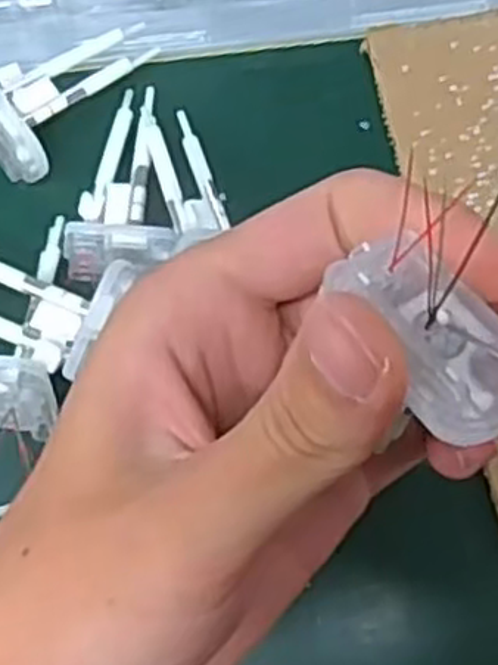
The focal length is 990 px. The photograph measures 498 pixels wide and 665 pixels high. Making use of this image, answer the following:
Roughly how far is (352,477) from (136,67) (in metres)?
0.168

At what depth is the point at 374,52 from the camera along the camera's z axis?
0.329 m

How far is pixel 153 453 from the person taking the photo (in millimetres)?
189

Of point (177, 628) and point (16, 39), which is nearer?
point (177, 628)

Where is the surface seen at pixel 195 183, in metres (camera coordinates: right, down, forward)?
(-0.017, -0.047, 0.309)

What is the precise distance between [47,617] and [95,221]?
149 mm

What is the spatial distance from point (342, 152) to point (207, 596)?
186mm

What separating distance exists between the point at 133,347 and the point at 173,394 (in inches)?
0.47

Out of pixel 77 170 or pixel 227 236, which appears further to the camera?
pixel 77 170

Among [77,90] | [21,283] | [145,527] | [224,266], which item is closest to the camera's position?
[145,527]

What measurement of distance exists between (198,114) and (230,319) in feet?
0.486

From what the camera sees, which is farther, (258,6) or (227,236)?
(258,6)

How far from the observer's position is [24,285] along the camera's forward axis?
11.33 inches

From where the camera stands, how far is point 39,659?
18.2cm

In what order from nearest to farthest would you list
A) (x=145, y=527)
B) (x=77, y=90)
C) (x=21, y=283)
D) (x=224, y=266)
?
(x=145, y=527), (x=224, y=266), (x=21, y=283), (x=77, y=90)

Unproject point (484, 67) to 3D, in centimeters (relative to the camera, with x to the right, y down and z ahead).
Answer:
(7.9, -8.9, 32.6)

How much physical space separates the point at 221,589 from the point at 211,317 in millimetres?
49

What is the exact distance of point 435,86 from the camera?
0.325 metres

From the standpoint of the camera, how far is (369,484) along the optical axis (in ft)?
0.750

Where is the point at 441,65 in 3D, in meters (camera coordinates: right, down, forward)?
(0.065, -0.089, 0.326)

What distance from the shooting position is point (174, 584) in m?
0.169

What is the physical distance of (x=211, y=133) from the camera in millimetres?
320

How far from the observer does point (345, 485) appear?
0.225 metres
